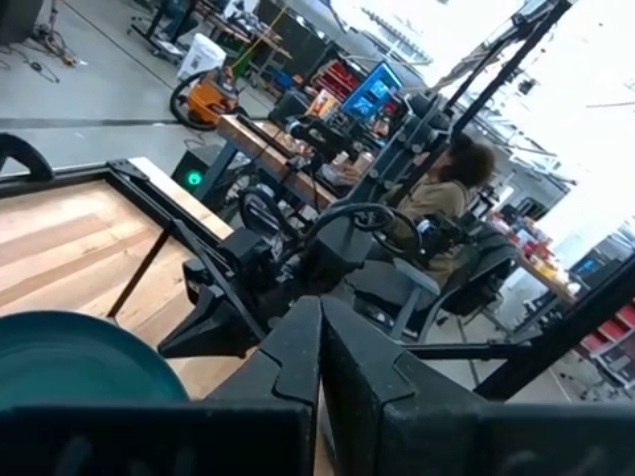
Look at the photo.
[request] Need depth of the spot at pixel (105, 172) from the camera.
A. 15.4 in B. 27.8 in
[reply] B.
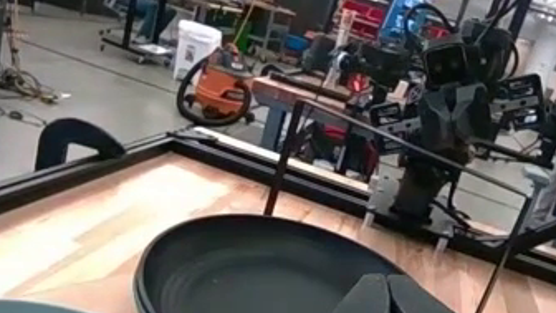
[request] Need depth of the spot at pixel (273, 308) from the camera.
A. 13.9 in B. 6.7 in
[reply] A.
